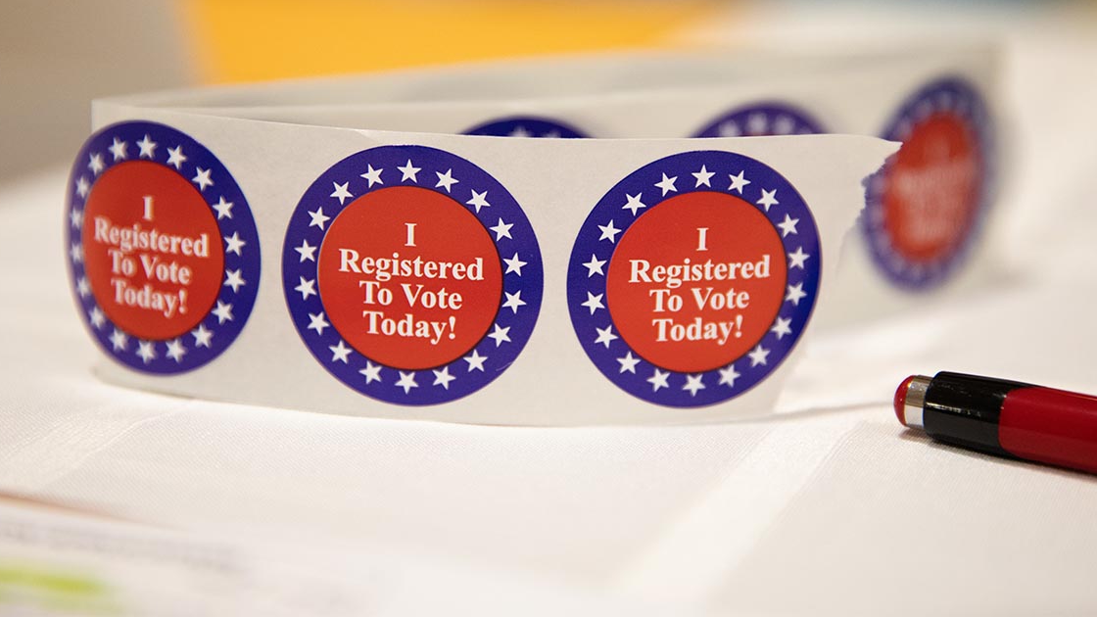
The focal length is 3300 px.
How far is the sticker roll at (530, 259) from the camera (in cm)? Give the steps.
Opposite edges: (66, 259), (981, 230)
Real span ≈ 16.8 cm
Span in pixels = √((981 - 66)² + (259 - 230)²) = 915 px
Depth = focal length × real span / span in pixels = 3300 × 16.8 / 915 = 60.6 cm
